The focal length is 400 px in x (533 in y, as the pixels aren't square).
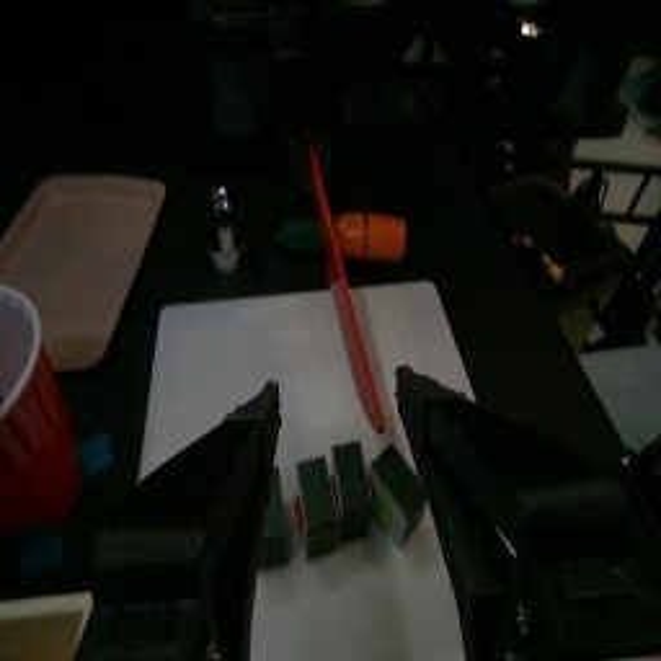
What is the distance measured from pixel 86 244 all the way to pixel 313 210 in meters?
0.24

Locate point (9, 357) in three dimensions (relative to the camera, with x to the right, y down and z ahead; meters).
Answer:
(-0.191, 0.011, 0.232)

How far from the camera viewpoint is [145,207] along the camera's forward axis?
441 millimetres

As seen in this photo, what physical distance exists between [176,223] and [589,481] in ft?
1.40

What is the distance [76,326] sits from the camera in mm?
345

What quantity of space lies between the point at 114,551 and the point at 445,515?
8.3 cm

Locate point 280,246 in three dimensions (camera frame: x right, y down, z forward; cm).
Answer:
(-5.3, -6.5, 40.6)

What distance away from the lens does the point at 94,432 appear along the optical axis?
0.29 metres

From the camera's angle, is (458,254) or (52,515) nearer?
(52,515)

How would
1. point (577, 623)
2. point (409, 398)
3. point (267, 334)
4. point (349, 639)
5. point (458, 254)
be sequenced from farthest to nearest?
point (458, 254), point (267, 334), point (349, 639), point (409, 398), point (577, 623)

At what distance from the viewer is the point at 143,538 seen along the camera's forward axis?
0.07m

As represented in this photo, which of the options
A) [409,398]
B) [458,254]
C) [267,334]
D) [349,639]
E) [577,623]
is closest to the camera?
[577,623]

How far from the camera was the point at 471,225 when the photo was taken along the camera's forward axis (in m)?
0.42

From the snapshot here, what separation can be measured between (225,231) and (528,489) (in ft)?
1.23

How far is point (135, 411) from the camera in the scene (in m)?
0.30

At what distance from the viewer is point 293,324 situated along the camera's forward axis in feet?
1.14

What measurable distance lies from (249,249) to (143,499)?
1.126 feet

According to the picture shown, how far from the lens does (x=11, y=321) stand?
8.75 inches

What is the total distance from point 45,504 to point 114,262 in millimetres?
207

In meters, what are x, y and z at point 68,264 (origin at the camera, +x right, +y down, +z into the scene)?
(-0.261, -0.050, 0.389)

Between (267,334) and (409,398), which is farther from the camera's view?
(267,334)

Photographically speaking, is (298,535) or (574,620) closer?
(574,620)

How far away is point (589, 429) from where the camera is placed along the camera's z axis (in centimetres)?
29.3
